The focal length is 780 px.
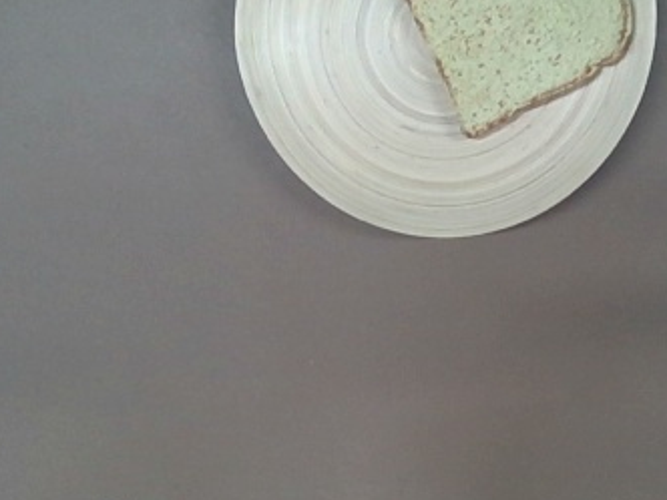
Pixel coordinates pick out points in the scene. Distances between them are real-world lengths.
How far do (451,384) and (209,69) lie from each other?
1.055 feet

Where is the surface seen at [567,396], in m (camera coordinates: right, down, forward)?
(0.195, 0.122, 0.630)

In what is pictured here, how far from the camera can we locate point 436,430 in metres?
0.655

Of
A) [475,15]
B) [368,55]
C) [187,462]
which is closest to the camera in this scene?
[475,15]

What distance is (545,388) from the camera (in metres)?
0.632

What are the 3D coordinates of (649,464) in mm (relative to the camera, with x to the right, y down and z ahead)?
(267, 182, 630)

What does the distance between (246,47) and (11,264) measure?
281 millimetres

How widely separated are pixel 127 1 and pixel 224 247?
0.206m

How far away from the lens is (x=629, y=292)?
1.990 feet

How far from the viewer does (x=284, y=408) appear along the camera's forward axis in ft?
2.206

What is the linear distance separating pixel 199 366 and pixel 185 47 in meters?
0.263

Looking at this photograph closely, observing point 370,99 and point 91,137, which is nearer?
point 370,99

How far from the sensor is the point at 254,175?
64.0cm

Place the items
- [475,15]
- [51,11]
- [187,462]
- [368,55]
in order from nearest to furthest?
1. [475,15]
2. [368,55]
3. [51,11]
4. [187,462]

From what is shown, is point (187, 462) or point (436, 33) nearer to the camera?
point (436, 33)

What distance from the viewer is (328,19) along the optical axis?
586 mm

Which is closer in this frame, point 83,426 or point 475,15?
point 475,15

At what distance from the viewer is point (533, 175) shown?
575 mm

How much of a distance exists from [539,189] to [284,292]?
0.225 m

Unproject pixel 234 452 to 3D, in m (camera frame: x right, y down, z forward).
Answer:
(-0.085, 0.177, 0.688)

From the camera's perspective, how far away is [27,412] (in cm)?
71.2

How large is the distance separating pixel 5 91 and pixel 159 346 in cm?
24.0

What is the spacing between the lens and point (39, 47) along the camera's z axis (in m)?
0.645
